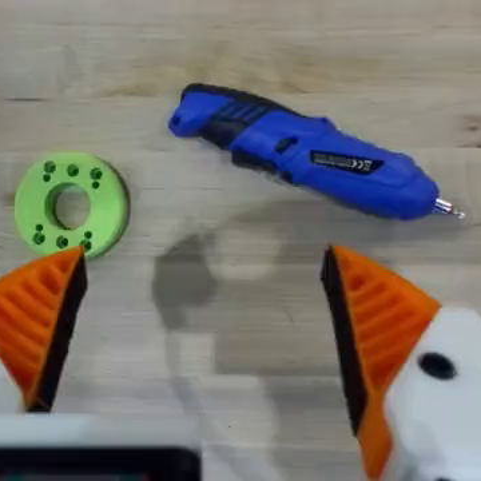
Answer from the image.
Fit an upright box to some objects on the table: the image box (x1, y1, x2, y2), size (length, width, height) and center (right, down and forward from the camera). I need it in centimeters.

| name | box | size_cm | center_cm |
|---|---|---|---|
| blue electric screwdriver | [168, 84, 464, 219] | [21.3, 5.0, 4.6] | [5.3, -6.3, 37.6] |
| green plastic ring | [15, 152, 128, 258] | [8.9, 7.9, 2.1] | [-13.3, -2.8, 38.4] |

